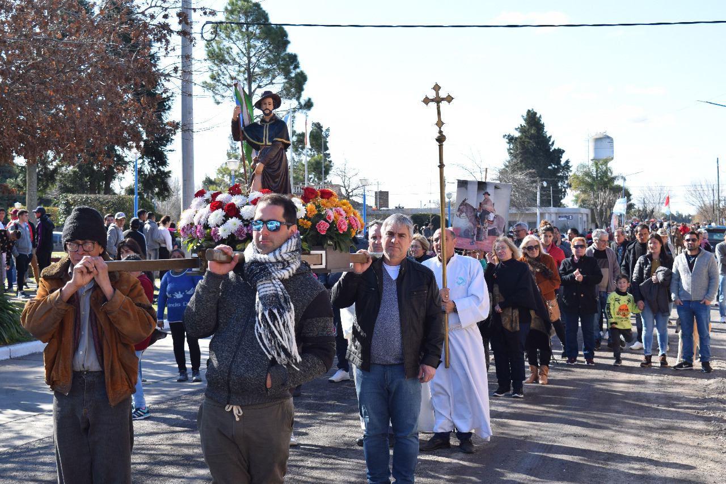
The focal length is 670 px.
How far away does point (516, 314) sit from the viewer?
8.18m

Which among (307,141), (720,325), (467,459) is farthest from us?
(307,141)

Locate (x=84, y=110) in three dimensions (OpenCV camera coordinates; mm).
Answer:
(-4229, -1996, 10219)

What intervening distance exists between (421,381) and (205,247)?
1858 mm

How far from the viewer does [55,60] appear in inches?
398

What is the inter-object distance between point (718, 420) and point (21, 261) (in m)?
14.6

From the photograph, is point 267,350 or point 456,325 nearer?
point 267,350

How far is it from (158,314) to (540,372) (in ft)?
17.1

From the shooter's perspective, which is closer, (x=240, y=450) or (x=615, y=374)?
(x=240, y=450)

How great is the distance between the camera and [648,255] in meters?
11.0

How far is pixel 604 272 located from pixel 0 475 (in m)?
9.73

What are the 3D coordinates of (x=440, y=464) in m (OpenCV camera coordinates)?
(0.66, 1.90, 5.74)

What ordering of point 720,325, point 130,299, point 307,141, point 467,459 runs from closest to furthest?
point 130,299 < point 467,459 < point 720,325 < point 307,141

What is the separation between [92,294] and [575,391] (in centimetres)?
672

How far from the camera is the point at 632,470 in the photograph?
5.56m

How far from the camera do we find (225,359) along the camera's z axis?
10.3ft

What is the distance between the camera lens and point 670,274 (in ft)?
33.9

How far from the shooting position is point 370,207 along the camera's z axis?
56.6m

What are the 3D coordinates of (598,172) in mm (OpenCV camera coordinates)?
(27859, -8247, 79625)

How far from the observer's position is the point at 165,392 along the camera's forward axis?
8.30 meters

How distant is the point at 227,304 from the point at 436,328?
197 cm

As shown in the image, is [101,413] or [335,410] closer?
[101,413]

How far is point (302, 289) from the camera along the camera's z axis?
3322mm
